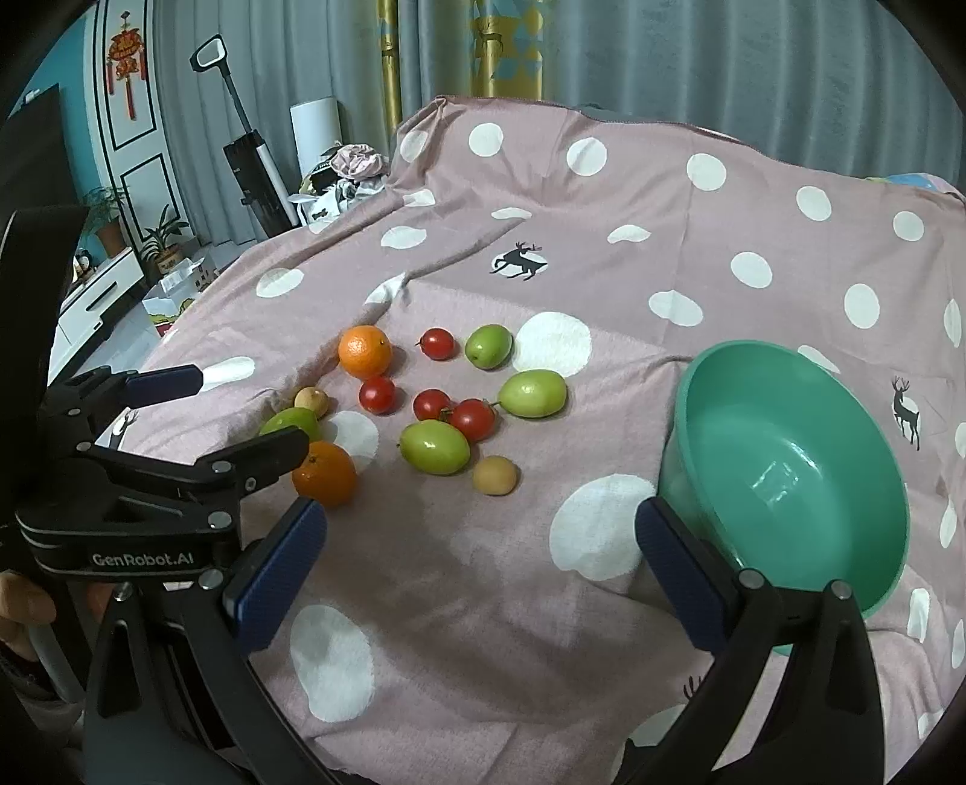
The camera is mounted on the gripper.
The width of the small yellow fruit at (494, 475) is 0.03 m.
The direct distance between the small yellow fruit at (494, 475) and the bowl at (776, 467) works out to 0.23 m.
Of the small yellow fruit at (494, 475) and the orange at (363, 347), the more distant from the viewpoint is the orange.
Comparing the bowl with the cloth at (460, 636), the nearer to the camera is the cloth.
